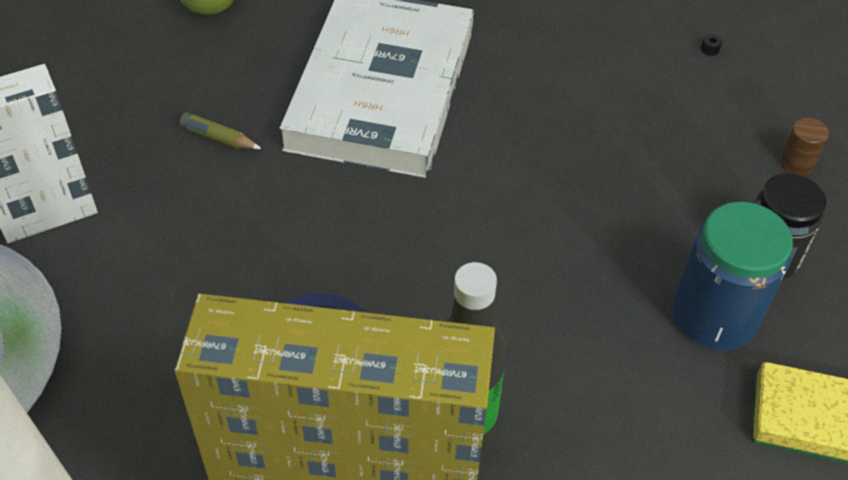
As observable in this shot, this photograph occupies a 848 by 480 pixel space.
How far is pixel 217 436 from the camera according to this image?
2.413ft

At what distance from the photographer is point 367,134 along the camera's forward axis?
1138mm

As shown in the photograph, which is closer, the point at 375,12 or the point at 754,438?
the point at 754,438

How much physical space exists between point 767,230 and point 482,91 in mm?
398

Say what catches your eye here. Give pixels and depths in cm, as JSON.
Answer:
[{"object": "book", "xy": [379, 84], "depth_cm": 118.3}, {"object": "cylinder", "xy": [804, 146], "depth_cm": 112.6}]

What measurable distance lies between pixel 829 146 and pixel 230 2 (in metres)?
0.70

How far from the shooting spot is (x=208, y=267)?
1.07 meters

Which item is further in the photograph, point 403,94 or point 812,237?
point 403,94

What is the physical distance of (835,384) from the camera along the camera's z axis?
0.97m

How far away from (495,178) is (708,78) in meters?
0.29

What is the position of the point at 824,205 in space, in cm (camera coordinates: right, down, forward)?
(37.1, -3.2, 100.9)

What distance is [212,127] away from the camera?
1.16 metres

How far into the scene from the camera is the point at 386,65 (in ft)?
3.94

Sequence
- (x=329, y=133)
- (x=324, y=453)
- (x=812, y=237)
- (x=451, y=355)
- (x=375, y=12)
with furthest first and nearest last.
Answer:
(x=375, y=12) → (x=329, y=133) → (x=812, y=237) → (x=324, y=453) → (x=451, y=355)

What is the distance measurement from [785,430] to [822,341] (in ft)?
0.42

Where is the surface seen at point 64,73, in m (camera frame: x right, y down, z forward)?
(-0.407, -0.188, 1.234)

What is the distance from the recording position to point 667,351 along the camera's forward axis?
3.360ft

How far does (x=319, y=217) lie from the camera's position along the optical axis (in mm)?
1114
